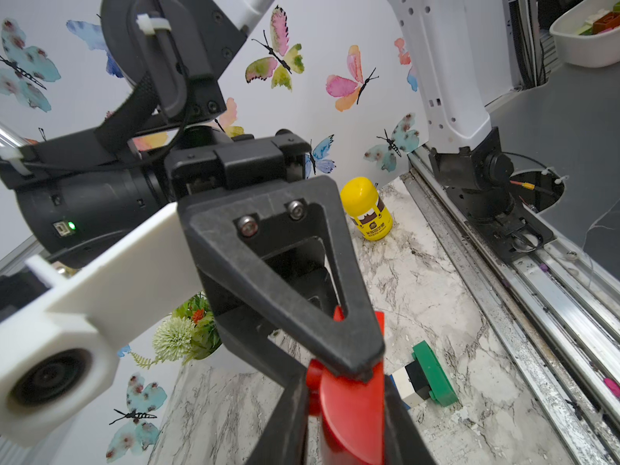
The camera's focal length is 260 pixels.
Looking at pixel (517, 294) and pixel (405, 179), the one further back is pixel (405, 179).
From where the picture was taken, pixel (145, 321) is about 11.3 cm away.
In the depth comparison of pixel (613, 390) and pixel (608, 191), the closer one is pixel (613, 390).
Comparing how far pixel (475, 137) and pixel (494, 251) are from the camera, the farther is pixel (494, 251).
